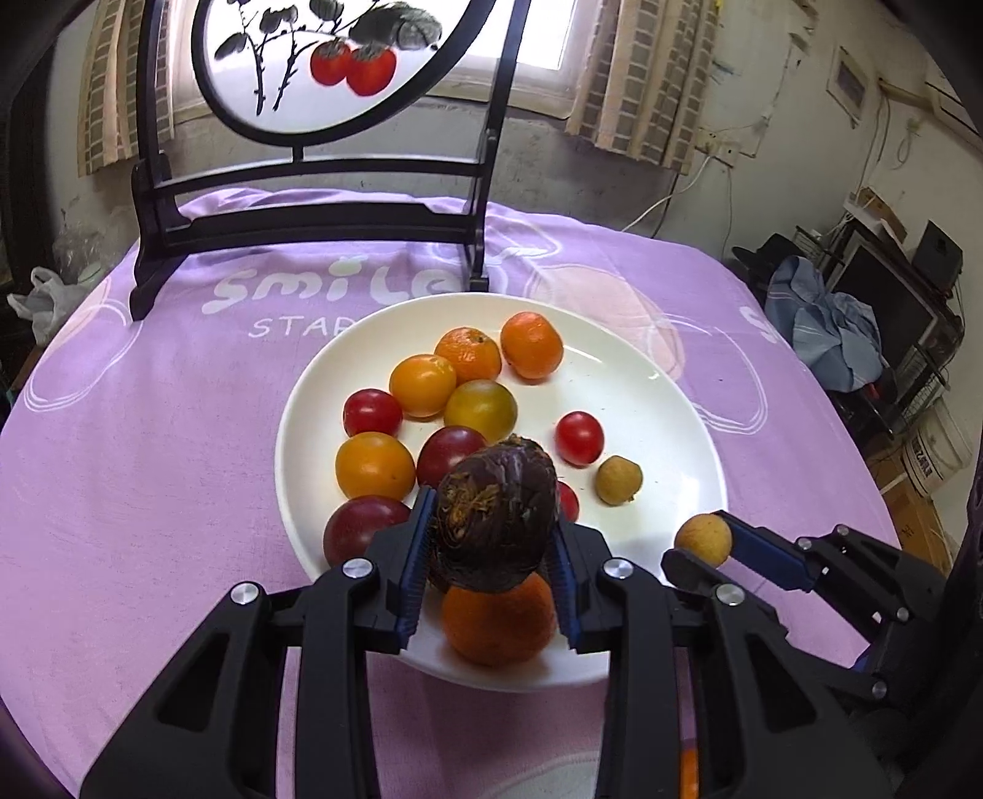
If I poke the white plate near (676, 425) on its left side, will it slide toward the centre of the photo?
no

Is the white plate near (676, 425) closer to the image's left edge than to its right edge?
no

